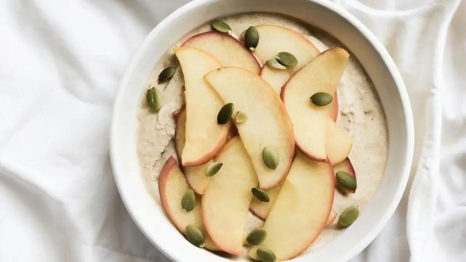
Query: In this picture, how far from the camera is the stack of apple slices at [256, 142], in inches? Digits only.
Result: 14.9
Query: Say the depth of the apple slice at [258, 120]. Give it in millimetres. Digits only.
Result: 378
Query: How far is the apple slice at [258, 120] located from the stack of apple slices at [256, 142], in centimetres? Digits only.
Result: 1.1
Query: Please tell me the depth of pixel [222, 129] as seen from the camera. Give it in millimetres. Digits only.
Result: 381
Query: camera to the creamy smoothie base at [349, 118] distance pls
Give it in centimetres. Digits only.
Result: 39.8
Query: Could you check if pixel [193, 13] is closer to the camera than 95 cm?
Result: Yes
